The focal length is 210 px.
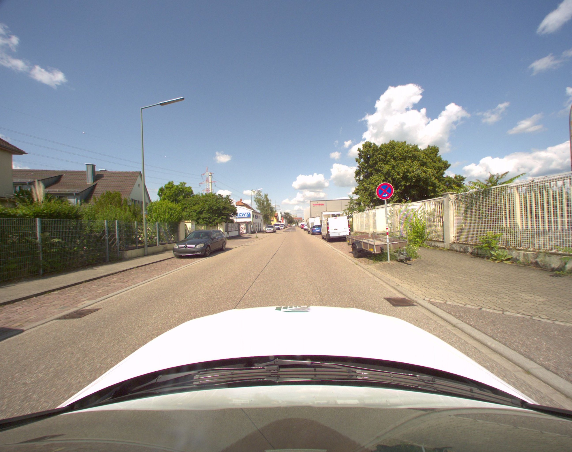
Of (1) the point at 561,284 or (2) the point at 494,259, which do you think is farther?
(2) the point at 494,259

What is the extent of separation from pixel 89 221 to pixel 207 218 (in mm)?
14777

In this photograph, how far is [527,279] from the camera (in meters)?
4.72

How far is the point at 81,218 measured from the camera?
9121 millimetres

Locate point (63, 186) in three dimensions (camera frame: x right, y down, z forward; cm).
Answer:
(-2721, -456, 2574)

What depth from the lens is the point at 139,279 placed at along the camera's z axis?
6.98 metres

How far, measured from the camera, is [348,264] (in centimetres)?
817

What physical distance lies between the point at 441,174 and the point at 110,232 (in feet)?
115

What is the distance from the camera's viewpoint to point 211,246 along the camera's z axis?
40.2ft

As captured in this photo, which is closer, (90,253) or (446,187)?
(90,253)

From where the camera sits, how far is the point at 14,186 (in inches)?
585

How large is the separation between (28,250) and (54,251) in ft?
2.00

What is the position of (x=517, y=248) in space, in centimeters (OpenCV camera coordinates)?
(695, 72, 653)

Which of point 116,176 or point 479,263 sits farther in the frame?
point 116,176

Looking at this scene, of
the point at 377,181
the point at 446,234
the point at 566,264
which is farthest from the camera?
the point at 377,181

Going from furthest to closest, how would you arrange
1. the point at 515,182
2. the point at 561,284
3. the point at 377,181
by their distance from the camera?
the point at 377,181 → the point at 515,182 → the point at 561,284

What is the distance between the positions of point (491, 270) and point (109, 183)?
37055 millimetres

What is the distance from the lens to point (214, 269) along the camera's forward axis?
26.4 ft

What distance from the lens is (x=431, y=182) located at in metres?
24.7

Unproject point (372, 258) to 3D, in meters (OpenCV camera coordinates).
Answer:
(3.19, 1.30, 8.30)

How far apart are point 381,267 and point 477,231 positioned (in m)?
4.03

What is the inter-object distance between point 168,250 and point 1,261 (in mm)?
7795

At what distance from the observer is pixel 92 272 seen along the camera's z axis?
25.6 ft
